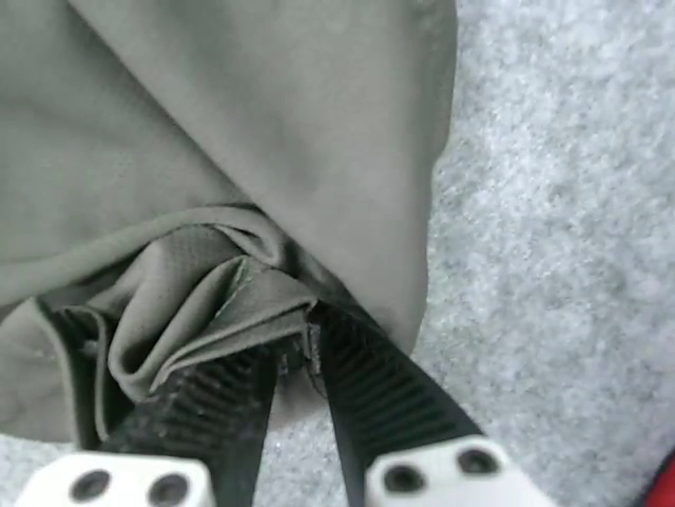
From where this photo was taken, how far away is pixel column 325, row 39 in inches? 3.9 inches
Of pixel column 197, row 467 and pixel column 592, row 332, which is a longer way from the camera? pixel column 592, row 332
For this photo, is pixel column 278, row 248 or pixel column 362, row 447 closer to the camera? pixel column 362, row 447
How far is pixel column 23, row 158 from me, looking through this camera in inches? 4.2 inches
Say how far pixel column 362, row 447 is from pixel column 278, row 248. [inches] 1.9 inches
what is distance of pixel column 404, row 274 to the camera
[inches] 4.4 inches
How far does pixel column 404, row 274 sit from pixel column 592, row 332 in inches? 2.3 inches
